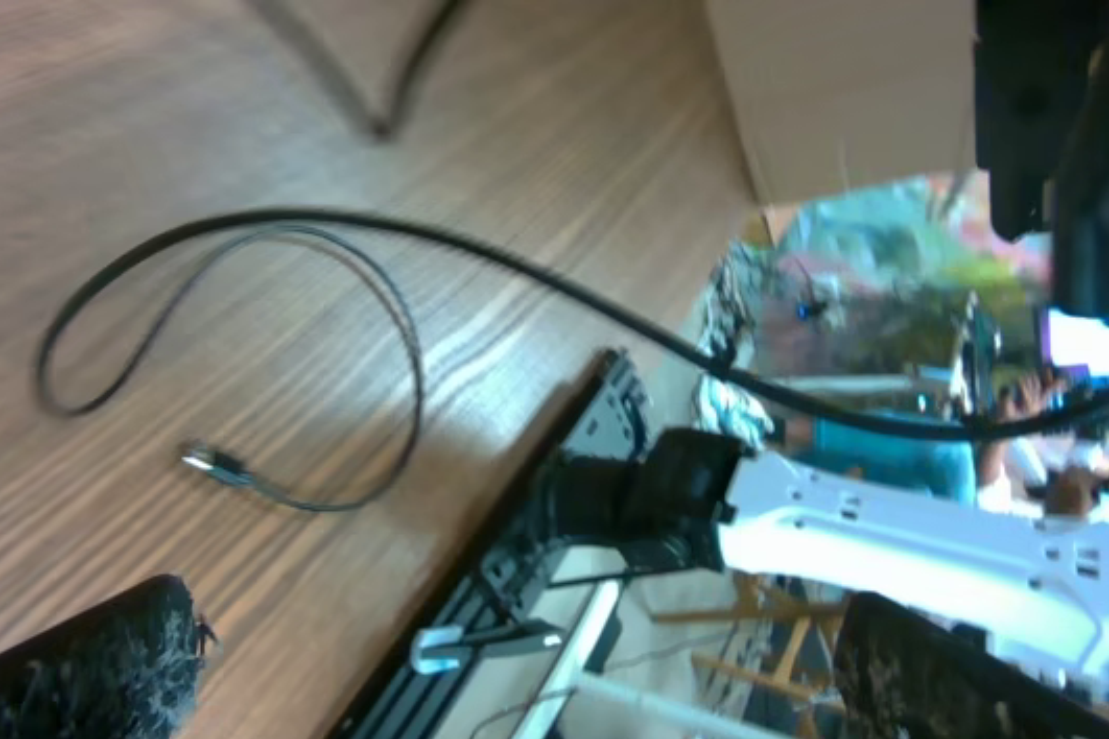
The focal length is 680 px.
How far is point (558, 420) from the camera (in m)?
0.554
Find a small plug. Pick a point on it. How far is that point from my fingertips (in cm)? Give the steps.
Where the fingertips would meet: at (519, 616), depth ≈ 9.5 cm
Small plug: at (216, 462), depth ≈ 34.4 cm
Forward = object depth - fingertip depth = 34.4 - 9.5 = 24.9 cm
Right of the fingertips ≈ -15.7 cm
Down from the fingertips ≈ 1.0 cm
Distance = √(forward² + right² + down²) = √(24.9² + (-15.7)² + 1.0²) = 29.5 cm
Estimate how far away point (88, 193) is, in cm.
30.1
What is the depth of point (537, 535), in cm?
48.6
